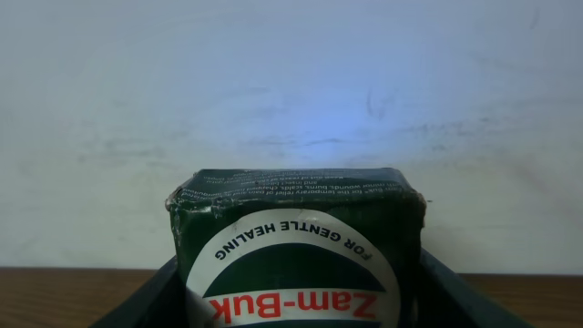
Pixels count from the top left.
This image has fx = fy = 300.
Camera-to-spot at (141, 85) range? It's 8.4 inches away.
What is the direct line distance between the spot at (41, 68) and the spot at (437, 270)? About 11.2 inches.
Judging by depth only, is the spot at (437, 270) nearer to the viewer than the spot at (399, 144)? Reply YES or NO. YES.
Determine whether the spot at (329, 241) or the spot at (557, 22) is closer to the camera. Closer: the spot at (329, 241)
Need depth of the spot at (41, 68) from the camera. The camera is 8.7 inches from the spot at (41, 68).
